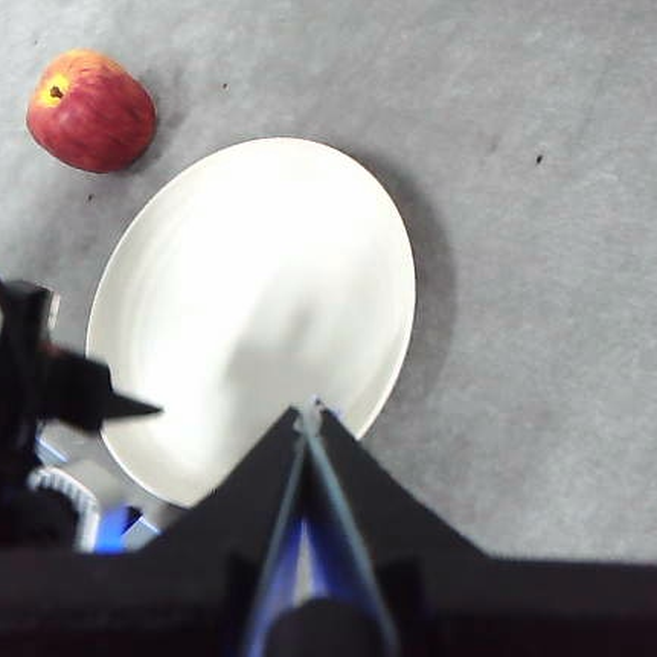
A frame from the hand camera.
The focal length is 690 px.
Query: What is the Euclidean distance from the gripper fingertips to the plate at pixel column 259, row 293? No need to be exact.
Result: 26 cm
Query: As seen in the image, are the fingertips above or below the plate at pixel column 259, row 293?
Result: below
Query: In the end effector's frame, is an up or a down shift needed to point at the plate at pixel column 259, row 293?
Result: down
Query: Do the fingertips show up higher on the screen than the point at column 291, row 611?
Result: yes
